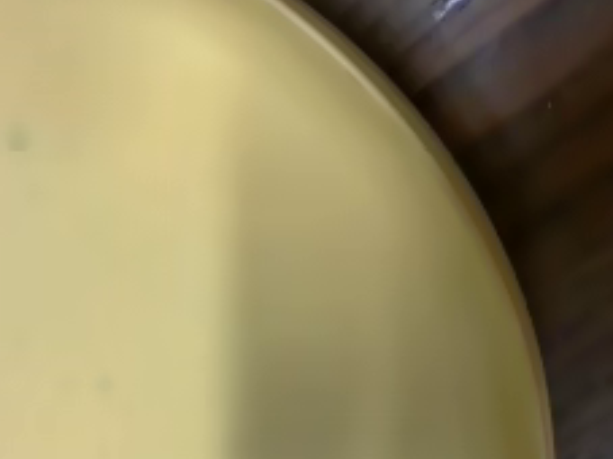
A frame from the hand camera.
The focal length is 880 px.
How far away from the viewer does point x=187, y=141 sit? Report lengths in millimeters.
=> About 152mm
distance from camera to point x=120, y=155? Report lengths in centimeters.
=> About 15.6cm
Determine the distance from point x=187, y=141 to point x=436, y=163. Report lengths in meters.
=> About 0.047m
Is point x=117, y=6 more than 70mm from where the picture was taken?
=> Yes
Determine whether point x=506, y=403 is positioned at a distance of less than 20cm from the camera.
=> Yes
